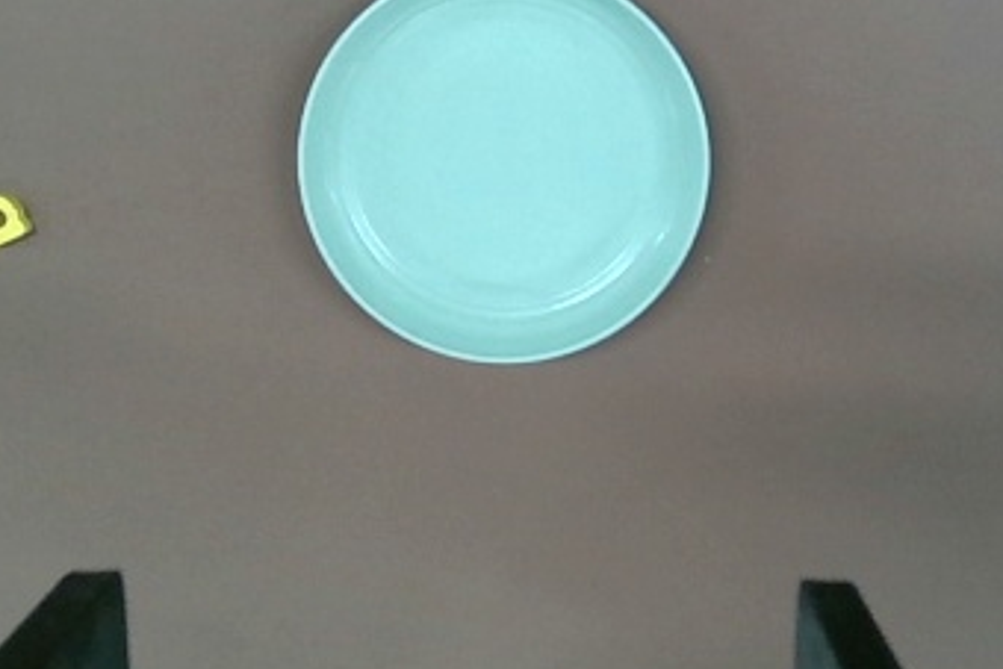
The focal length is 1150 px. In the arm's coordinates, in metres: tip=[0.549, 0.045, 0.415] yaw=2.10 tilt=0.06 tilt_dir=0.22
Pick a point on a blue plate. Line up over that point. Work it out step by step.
Blue plate: pixel (502, 142)
Spot straight below the gripper: (533, 163)
Offset right in the picture ≈ -0.015 m
Offset up in the picture ≈ 0.011 m
Picture right, in the arm's axes = (cos(yaw), sin(yaw)) = (cos(2.10), sin(2.10)) = (-0.505, 0.863)
Picture up, in the arm's axes = (-sin(yaw), cos(yaw)) = (-0.863, -0.505)
Move = offset right × picture right + offset up × picture up = -0.015 × (-0.505, 0.863) + 0.011 × (-0.863, -0.505) = (-0.002, -0.018) m
Target = tip + move = (0.549, 0.045) + (-0.002, -0.018) = (0.547, 0.027) m
Distance to move = √((-0.002)² + (-0.018)²) = 0.018 m
Lined up already (within 0.02 m)? 0.018 < 0.02, so yes
